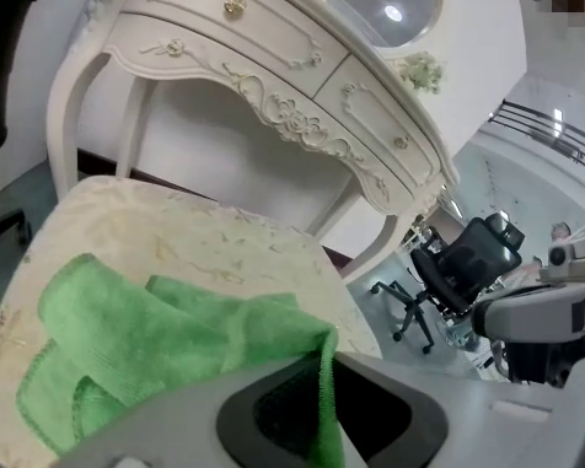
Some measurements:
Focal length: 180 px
- how far is the point at <376, 294> from the point at <173, 261> in real life
Report lengths in inches. Number only.
= 55.5
- How far away does the point at <377, 333> sit from the point where this was shot in inches? Number only.
= 35.5
- Identify whichever of the point at <414, 356> and the point at <173, 261> lies farther from the camera.
= point at <414, 356>
- is the point at <376, 294> closer than 100in to the camera
Write 1 for yes and 0 for no.
= 1
- Find the distance between the point at <374, 328> and the camera. Report lengths in inches. Number only.
= 36.4
- What is the true 3D distance from the point at <374, 328> to the point at <414, 356> in inches? Number only.
= 15.2
- Is distance camera to the point at <440, 370> smaller than 20in? Write 1 for yes and 0 for no.
= 0
